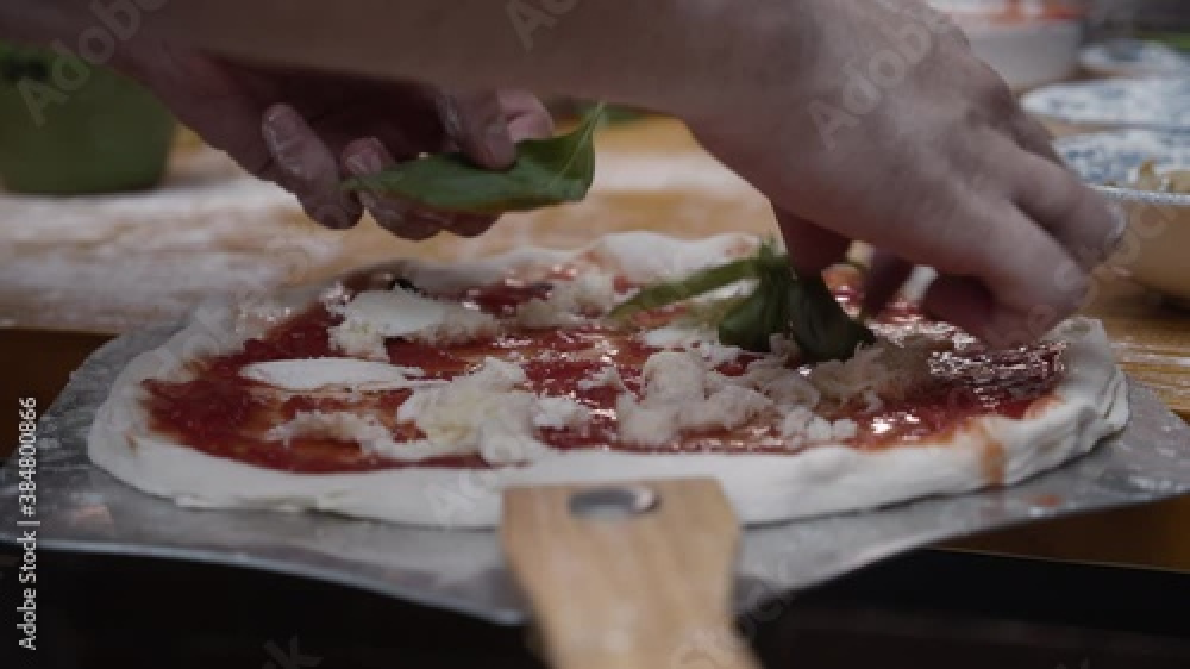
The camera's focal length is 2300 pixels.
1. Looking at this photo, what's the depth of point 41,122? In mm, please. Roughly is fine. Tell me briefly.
Point 41,122 sits about 1074 mm away.
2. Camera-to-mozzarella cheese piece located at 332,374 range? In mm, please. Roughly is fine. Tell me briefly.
725 mm from the camera.
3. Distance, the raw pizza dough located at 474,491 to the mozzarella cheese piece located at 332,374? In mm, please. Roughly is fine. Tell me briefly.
113 mm
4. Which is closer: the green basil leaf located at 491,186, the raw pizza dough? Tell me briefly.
the raw pizza dough
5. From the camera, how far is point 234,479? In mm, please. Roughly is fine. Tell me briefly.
Roughly 642 mm.
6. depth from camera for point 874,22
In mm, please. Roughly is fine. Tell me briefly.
670 mm.
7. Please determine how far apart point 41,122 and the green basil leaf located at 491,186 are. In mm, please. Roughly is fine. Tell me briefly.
It comes to 411 mm.
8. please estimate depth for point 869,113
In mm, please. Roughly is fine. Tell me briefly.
Looks like 658 mm.
